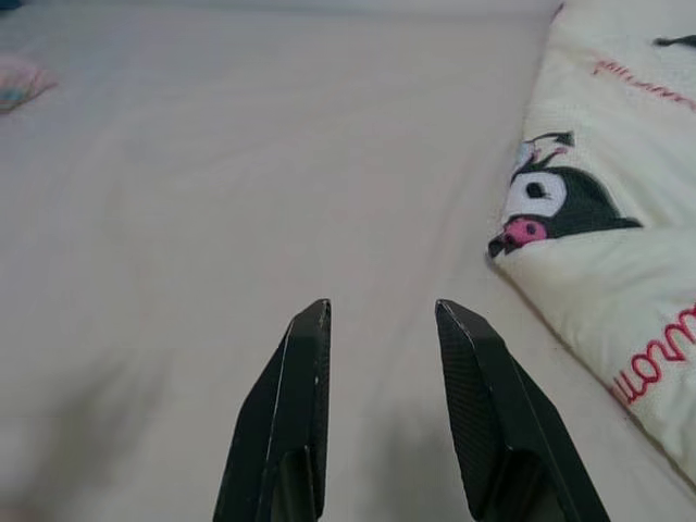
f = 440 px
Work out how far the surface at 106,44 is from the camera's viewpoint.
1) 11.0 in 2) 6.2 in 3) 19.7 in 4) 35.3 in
4
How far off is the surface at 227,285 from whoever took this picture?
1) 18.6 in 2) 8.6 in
1
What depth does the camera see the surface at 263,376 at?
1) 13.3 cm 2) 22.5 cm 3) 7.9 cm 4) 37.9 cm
3
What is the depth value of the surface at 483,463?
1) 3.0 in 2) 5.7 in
1
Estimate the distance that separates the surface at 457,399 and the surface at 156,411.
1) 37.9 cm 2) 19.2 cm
1
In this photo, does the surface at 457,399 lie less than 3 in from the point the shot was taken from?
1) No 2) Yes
1
